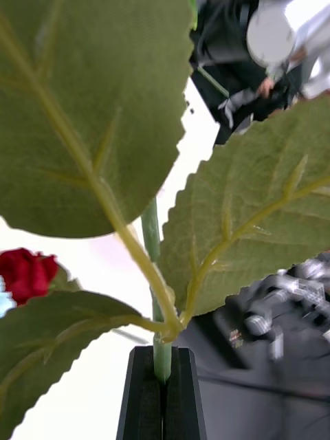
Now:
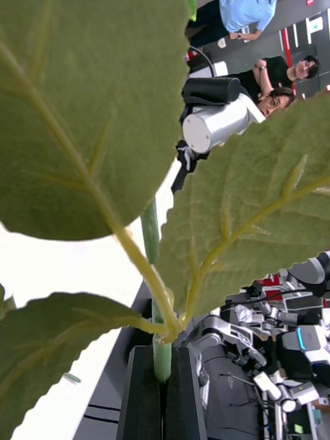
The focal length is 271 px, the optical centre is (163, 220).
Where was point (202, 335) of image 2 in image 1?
[266, 293]
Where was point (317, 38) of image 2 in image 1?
out of view
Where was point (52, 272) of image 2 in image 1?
[107, 252]
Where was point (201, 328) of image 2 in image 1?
[265, 286]
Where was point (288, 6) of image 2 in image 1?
out of view
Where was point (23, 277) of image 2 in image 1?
[83, 260]
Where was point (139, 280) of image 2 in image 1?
hidden
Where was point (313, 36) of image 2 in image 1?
out of view
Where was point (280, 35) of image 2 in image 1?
out of view
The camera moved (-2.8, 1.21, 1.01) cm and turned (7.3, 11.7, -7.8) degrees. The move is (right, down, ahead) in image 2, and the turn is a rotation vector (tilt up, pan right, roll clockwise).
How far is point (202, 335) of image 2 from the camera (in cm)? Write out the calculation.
Match in image 1: (266, 293)
Lens distortion: small
With the camera's turn undone = (266, 293) rotated by (-7.3, -11.7, 7.8) degrees = (197, 336)
Shift in x = 197 - 202 = -5 px, too small to triangulate
Depth ≈ 178.2 cm
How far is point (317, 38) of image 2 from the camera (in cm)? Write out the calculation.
Match in image 1: out of view, so can't triangulate
Depth ≈ 423.1 cm
